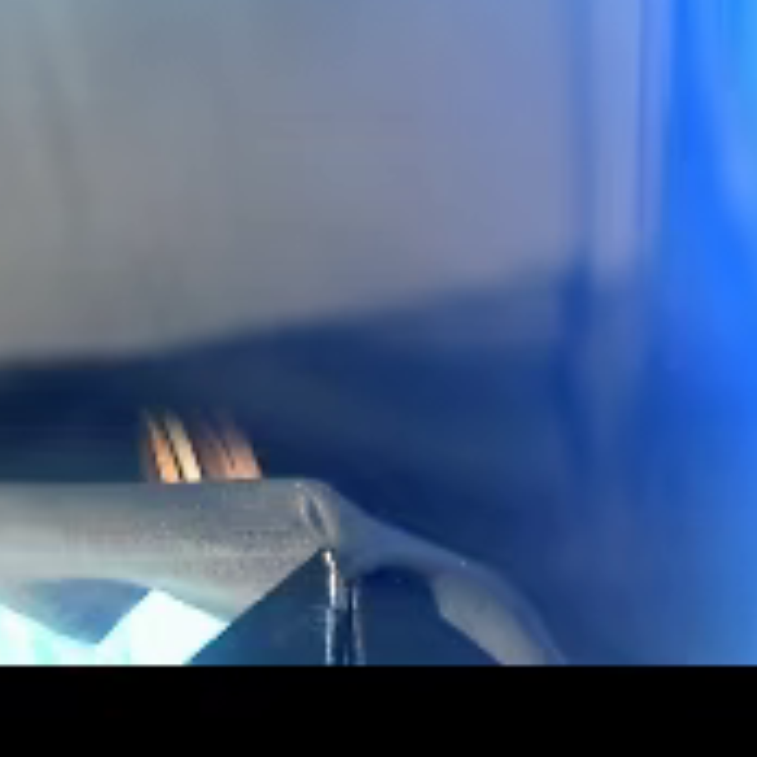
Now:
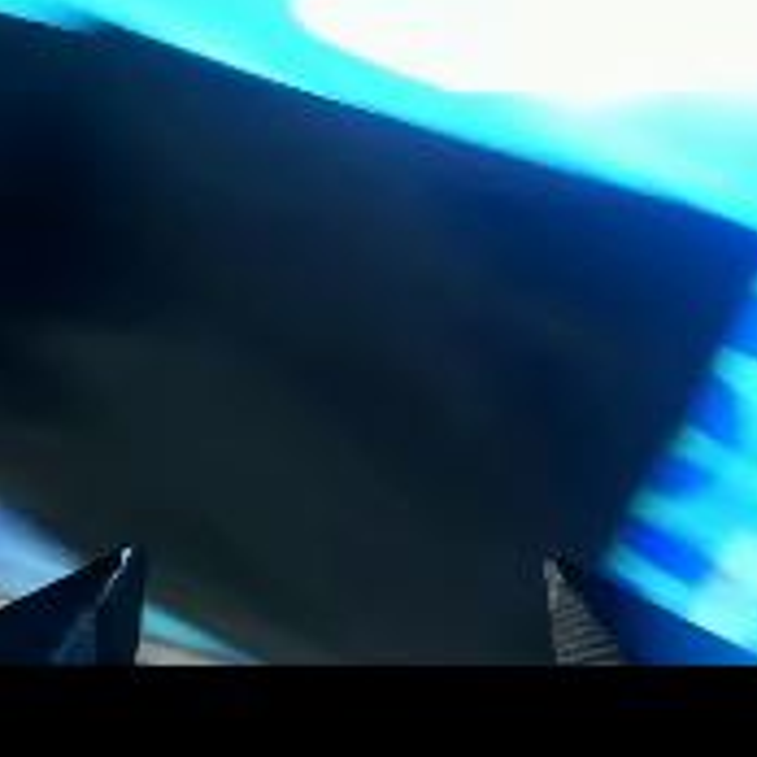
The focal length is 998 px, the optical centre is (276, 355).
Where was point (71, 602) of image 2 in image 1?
on the gripper
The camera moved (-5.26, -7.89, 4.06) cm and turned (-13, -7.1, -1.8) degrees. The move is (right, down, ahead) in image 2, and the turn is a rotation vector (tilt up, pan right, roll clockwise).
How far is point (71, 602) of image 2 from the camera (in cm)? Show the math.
In image 1: it moves with the camera, so can't triangulate
Depth by eye ≈ 16.5 cm
